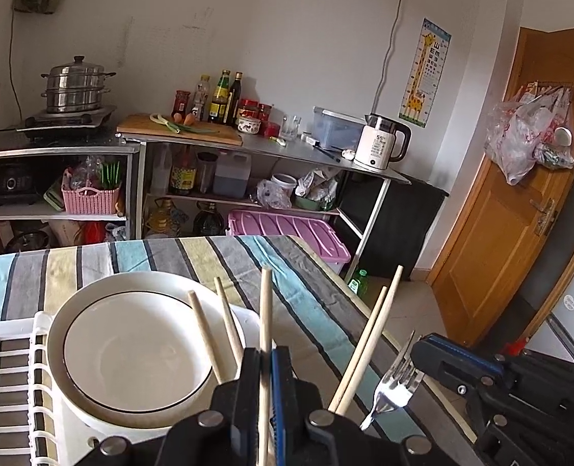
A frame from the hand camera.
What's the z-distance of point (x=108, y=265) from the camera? Approximately 14.4 in.
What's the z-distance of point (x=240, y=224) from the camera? Approximately 55.6 in.
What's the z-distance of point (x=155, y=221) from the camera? Approximately 52.1 in.
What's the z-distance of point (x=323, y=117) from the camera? Approximately 54.7 in.
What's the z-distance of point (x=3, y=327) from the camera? Approximately 8.6 in.
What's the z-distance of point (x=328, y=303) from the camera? Approximately 16.9 in.
